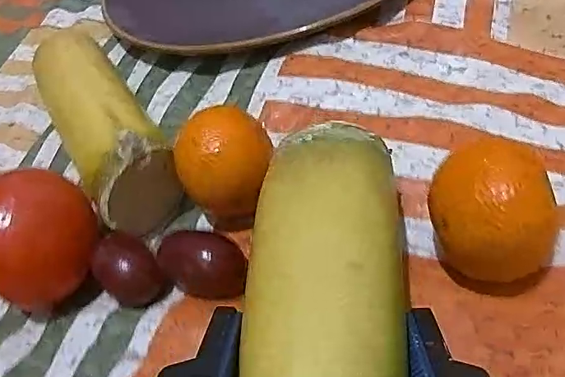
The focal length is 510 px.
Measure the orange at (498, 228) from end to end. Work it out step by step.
Physical size: about 3.6 cm
Opposite edges: (472, 141), (514, 280)
Size in pixels = sqrt((514 - 472)^2 + (280 - 141)^2) = 145 px
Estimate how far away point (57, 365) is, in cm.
13.5
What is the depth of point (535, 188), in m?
0.114
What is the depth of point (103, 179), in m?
0.144
